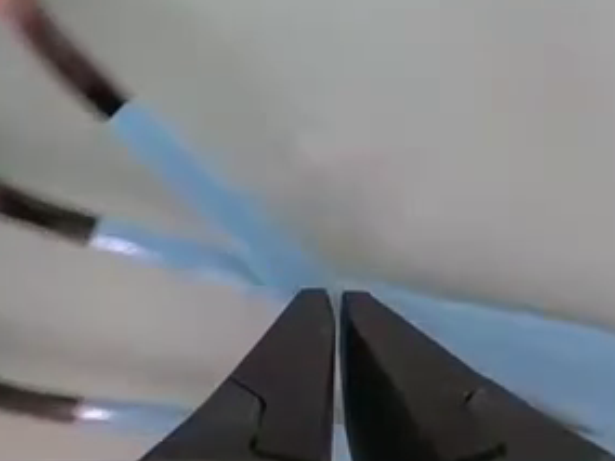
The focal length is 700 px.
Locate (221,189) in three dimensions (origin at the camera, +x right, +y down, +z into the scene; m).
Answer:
(-0.014, -0.007, 0.112)

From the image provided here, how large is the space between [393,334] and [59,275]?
58mm

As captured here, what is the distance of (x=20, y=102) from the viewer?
101 mm

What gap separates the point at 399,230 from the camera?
0.120 m

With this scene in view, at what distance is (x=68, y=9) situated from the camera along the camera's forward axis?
9.6cm

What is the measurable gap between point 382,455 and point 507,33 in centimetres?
6.5

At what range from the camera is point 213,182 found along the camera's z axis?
111 millimetres

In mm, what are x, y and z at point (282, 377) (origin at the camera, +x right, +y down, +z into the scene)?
(-3, 16, 75)

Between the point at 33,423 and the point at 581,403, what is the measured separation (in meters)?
0.107

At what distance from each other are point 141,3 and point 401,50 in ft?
0.128

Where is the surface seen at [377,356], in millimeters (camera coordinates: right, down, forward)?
(8, 14, 82)

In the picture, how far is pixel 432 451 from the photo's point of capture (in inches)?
2.53

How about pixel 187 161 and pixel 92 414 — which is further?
pixel 92 414

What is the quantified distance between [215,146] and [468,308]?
0.181ft

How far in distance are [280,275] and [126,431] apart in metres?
0.044

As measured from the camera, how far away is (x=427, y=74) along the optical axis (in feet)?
0.354

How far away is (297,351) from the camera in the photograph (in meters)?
0.082

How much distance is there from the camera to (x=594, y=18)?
0.354ft

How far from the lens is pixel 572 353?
138mm

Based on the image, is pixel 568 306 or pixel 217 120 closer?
pixel 217 120
